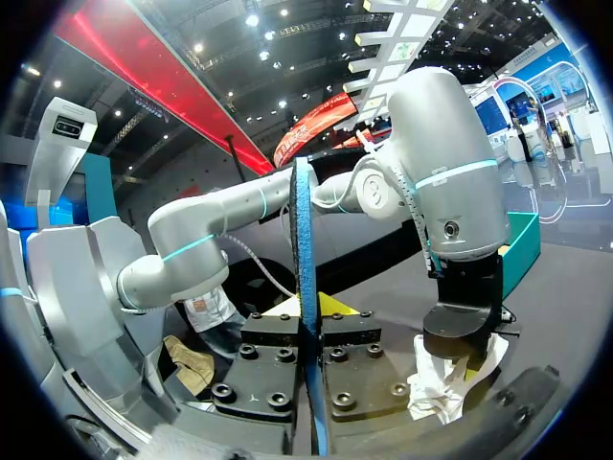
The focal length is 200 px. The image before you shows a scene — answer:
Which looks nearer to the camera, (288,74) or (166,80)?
(166,80)

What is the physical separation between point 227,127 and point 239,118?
0.646 metres

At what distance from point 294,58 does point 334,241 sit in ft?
17.585

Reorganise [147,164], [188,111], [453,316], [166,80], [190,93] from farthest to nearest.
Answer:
[147,164], [188,111], [190,93], [166,80], [453,316]

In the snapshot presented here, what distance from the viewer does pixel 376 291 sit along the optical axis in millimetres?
802

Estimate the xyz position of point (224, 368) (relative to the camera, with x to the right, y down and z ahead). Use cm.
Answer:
(-72.3, 123.6, 125.7)

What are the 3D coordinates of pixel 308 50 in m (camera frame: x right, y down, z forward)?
(-0.061, -4.908, 4.327)

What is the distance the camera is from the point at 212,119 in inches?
200.24

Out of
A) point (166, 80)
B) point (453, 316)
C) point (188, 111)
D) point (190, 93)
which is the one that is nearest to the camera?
point (453, 316)

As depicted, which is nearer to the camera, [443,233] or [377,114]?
[443,233]

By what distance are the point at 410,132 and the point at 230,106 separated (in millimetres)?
6832

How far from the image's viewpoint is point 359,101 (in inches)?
254.55

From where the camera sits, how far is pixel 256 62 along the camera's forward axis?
4219 millimetres

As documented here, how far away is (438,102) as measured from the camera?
0.429ft

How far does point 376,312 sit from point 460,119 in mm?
677

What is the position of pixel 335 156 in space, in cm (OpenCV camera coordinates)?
(32.6, -84.9, 258.2)

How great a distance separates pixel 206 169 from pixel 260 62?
3.967 metres

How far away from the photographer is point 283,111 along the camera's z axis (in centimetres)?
656.6

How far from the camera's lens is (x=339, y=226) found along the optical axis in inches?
104.22

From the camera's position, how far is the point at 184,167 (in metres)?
6.121

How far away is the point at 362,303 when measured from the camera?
0.762 meters

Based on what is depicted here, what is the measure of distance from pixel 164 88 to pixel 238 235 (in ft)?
14.515
